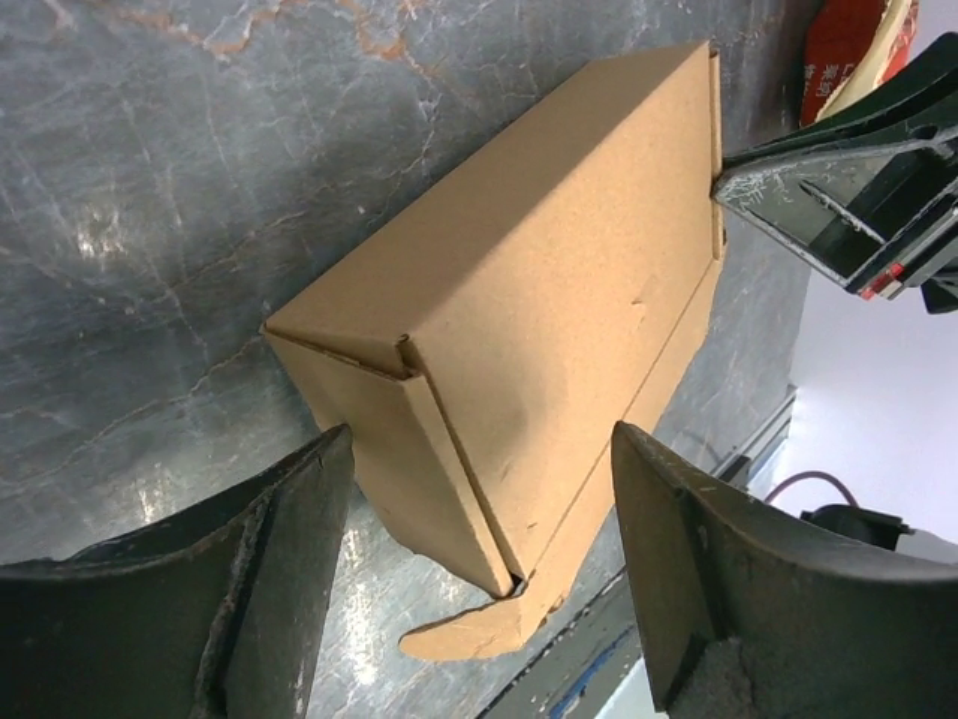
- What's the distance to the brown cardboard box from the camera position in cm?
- 12.7 cm
